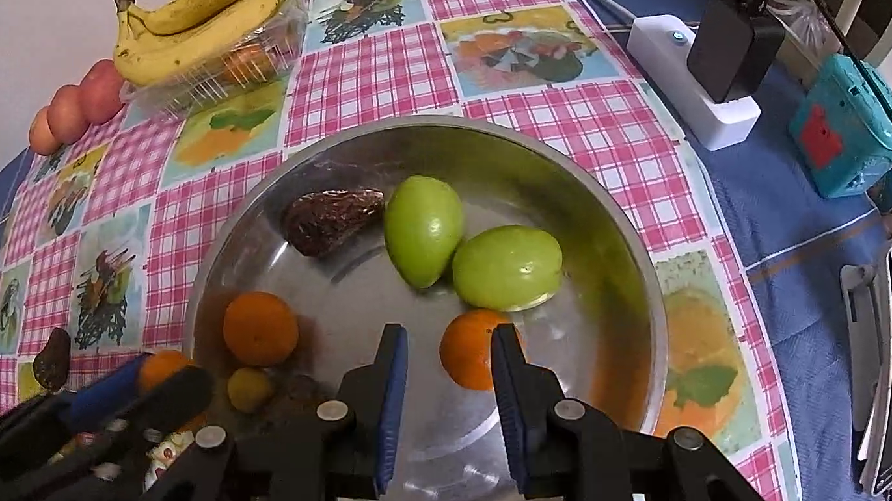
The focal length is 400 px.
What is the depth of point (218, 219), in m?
0.246
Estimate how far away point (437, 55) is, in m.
0.288
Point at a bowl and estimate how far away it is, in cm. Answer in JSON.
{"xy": [615, 242], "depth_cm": 17.7}
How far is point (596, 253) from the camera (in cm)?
18.7
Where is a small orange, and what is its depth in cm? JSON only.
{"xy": [472, 349], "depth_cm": 16.3}
